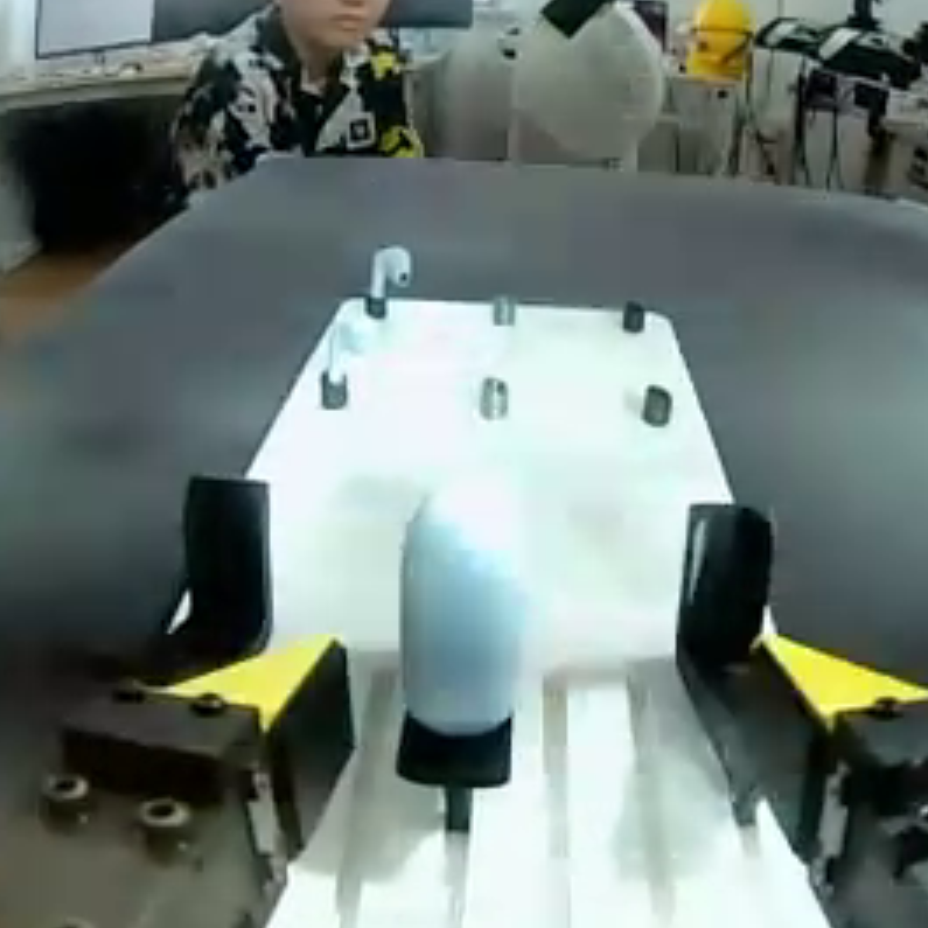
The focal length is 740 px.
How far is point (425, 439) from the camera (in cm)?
24.9
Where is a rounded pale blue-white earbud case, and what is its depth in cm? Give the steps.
Position in the image: (460, 611)
Edges: (400, 604), (527, 604)
Span in the image = 527 − 400 = 127 px
True span ≈ 2.2 cm
Depth = focal length × true span / span in the image = 740 × 2.2 / 127 = 12.8 cm
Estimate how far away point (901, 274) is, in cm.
47.8
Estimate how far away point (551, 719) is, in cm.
15.2
